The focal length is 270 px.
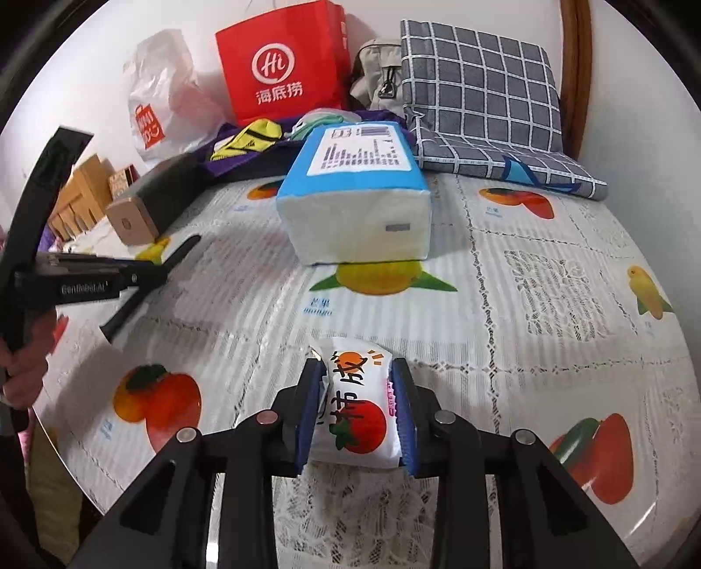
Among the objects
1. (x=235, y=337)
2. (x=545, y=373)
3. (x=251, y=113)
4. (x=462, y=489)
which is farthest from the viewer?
(x=251, y=113)

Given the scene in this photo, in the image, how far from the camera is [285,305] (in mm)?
159

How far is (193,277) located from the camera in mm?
190

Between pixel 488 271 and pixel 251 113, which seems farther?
pixel 251 113

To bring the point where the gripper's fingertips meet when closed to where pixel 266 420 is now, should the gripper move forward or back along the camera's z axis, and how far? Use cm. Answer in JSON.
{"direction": "back", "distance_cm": 5.6}

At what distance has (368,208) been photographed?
0.147 meters

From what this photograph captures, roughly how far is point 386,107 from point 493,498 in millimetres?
502

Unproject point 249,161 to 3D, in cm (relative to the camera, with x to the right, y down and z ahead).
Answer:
(-12.8, -16.3, 27.7)

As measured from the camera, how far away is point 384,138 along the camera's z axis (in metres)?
0.189

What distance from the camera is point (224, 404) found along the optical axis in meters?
0.121

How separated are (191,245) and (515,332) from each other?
0.269 metres

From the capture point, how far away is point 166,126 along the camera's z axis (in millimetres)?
353

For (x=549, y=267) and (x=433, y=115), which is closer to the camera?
(x=549, y=267)

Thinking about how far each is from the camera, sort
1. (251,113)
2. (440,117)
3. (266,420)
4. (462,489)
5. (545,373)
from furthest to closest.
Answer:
(251,113)
(440,117)
(545,373)
(266,420)
(462,489)

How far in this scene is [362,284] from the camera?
0.166m

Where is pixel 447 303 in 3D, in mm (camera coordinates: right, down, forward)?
(53, 4, 151)

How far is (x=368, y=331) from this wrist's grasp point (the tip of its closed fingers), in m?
0.024

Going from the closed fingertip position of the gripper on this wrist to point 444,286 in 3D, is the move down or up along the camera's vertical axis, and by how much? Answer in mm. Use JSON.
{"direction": "up", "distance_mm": 43}

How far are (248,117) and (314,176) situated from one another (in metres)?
0.445

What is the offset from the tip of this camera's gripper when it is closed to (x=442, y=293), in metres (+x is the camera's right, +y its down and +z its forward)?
(0.051, -0.039, 0.027)

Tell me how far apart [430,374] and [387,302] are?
0.164 feet

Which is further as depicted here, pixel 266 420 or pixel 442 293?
pixel 442 293

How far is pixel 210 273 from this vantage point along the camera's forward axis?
0.623 feet

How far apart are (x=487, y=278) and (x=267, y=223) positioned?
18.7cm

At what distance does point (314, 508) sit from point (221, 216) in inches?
10.63

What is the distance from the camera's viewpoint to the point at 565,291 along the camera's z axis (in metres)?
0.147

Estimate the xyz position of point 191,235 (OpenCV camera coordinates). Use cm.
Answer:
(-16.4, -6.2, 22.9)
